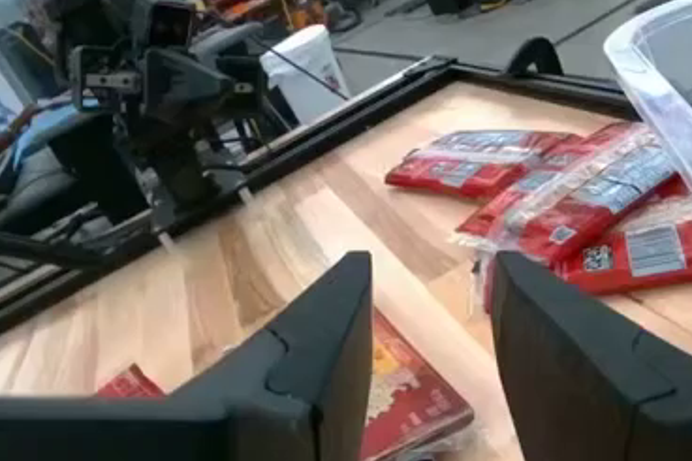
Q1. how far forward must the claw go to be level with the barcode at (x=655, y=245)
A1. Approximately 0.208 meters.

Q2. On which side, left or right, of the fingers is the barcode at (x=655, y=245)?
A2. Right.

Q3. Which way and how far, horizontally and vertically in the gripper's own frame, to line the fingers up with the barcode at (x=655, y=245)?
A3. 0.147 meters to the right, 0.101 meters down.

